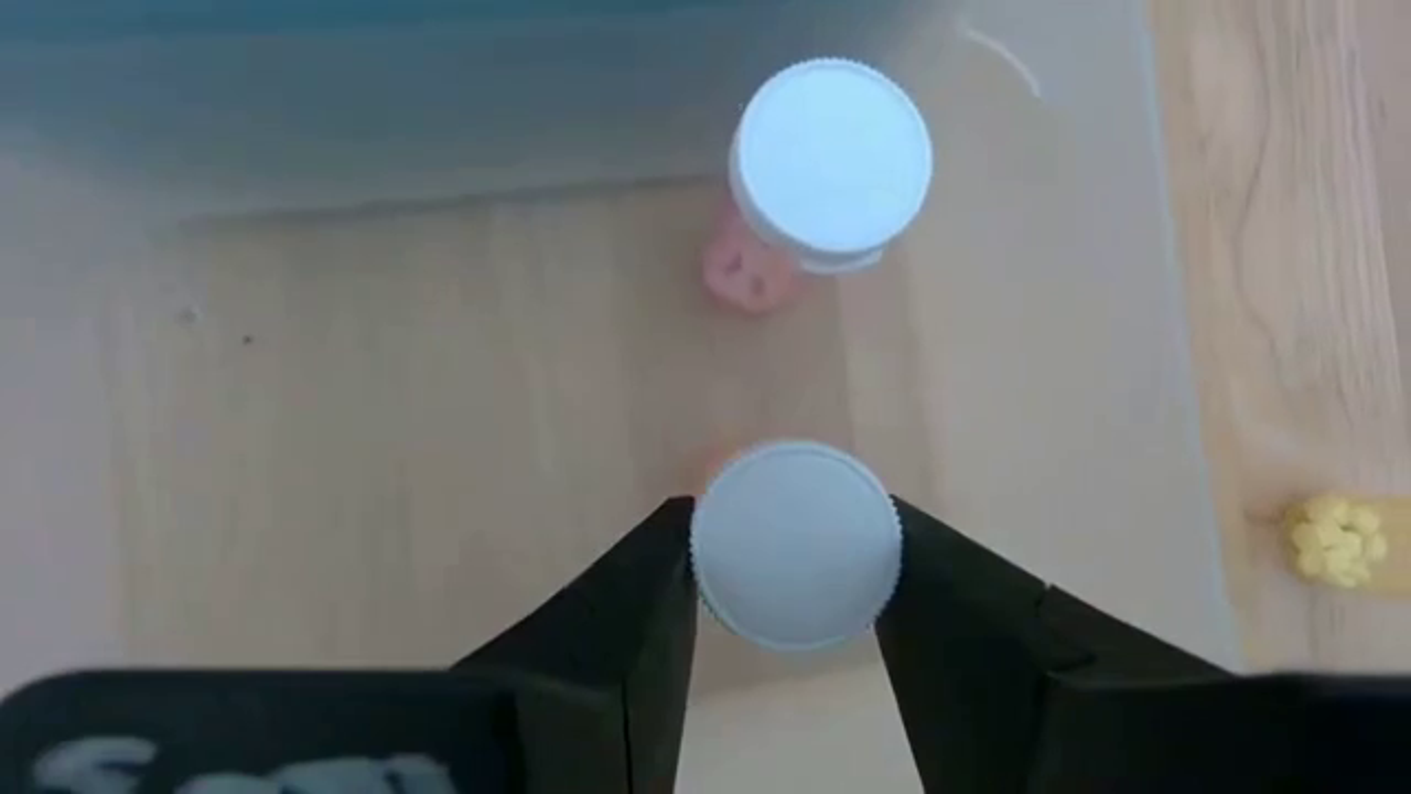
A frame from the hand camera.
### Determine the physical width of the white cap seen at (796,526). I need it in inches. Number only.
1

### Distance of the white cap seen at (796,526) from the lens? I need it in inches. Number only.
3

